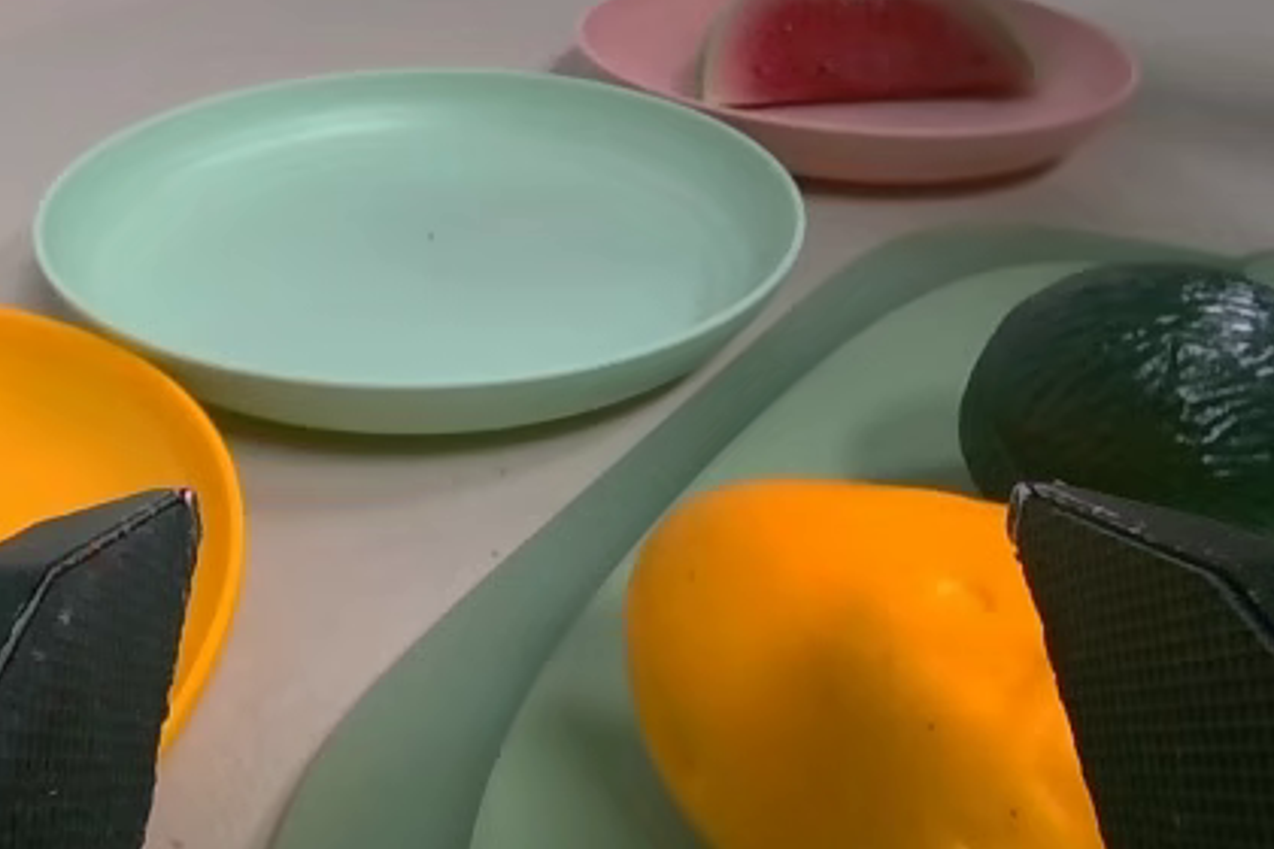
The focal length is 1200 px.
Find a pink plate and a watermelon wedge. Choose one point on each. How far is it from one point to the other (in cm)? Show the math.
Pink plate: pixel (638, 37), depth ≈ 43.8 cm
Watermelon wedge: pixel (847, 22), depth ≈ 38.4 cm
Difference across the image ≈ 6.2 cm
Depth difference = 43.8 - 38.4 = 5.4 cm
Distance = √(difference across the image² + depth difference²) = √(6.2² + 5.4²) = 8.2 cm
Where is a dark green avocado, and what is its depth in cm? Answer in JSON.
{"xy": [1172, 386], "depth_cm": 18.0}
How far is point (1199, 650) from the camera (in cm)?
7.5
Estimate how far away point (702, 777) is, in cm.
13.4
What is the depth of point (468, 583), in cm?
21.3
